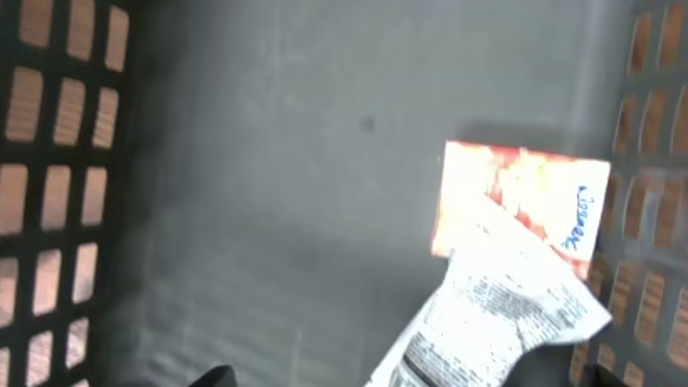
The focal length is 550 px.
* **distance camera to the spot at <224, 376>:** 3.6 in
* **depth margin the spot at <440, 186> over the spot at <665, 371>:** 3.6 in
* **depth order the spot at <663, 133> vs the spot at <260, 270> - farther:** the spot at <260, 270>
